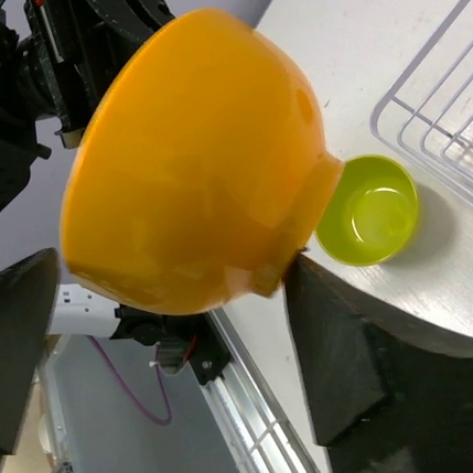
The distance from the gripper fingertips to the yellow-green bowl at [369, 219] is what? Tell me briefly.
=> About 38.0 centimetres from the yellow-green bowl at [369, 219].
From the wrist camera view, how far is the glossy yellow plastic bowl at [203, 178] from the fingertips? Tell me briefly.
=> About 4.6 centimetres from the glossy yellow plastic bowl at [203, 178].
